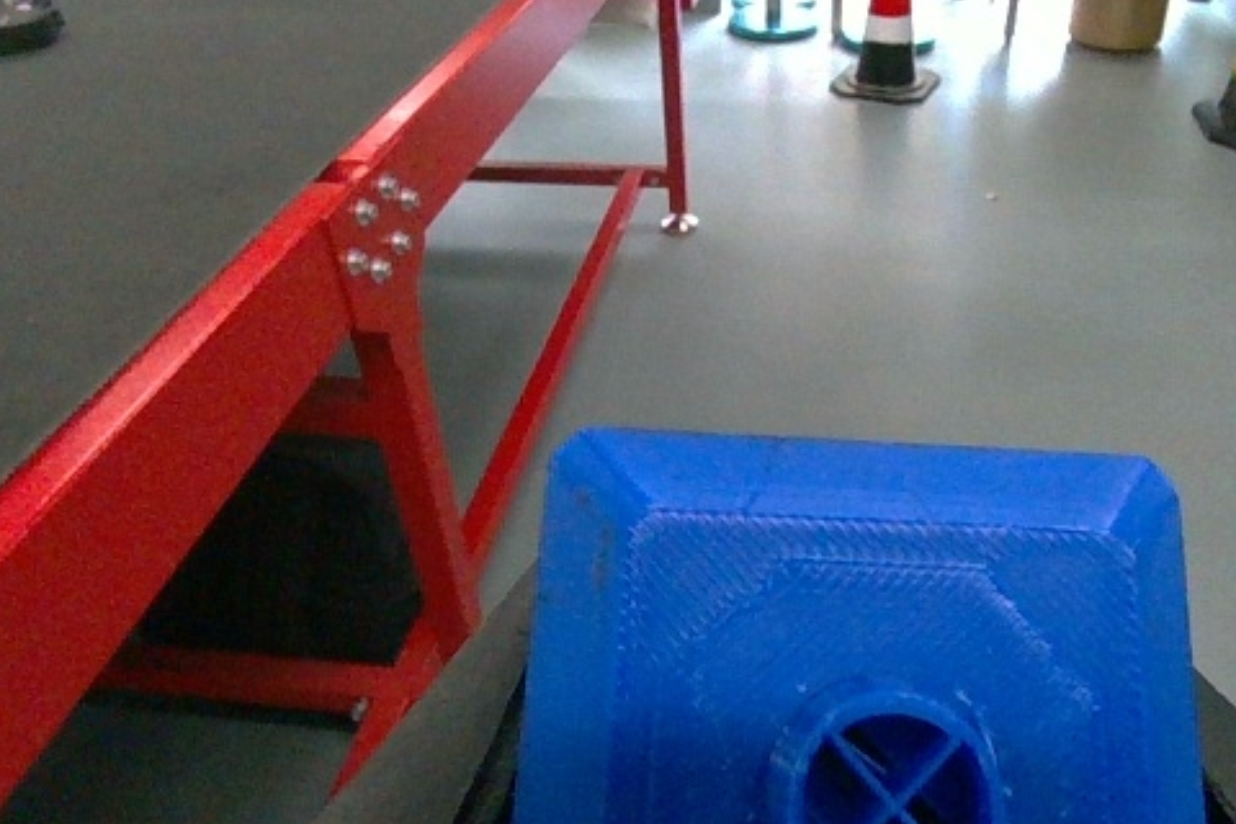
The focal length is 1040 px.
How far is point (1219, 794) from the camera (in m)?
0.07
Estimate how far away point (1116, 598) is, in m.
0.07
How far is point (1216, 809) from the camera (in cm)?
6.7
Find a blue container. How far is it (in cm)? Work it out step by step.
Location: (851, 683)
Edge pixels: (529, 679), (1190, 679)
Size in pixels = 1190 - 529 = 661 px
Real size ~ 4.3 cm
Distance = focal length * real size / size in pixels = 1040 * 4.3 / 661 = 6.8 cm
